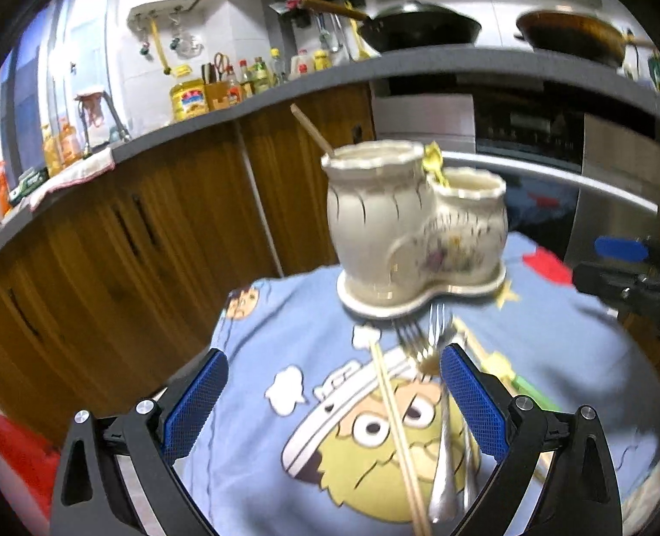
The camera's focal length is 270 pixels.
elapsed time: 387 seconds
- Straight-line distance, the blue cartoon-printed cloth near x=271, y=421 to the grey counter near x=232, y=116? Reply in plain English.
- A straight line from the blue cartoon-printed cloth near x=271, y=421 to the grey counter near x=232, y=116 would be 79.0 cm long.
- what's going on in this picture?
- a gripper is reaching over a cartoon-printed blue cloth in a kitchen, with forks, chopsticks and a cream ceramic utensil holder on it.
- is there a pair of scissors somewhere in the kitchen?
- yes, there's a pair with its handles showing on the counter at the back.
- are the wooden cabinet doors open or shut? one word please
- shut
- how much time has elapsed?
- 387 seconds have elapsed.
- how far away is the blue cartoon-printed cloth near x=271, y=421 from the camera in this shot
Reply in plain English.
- The blue cartoon-printed cloth near x=271, y=421 sits 17.9 cm from the camera.
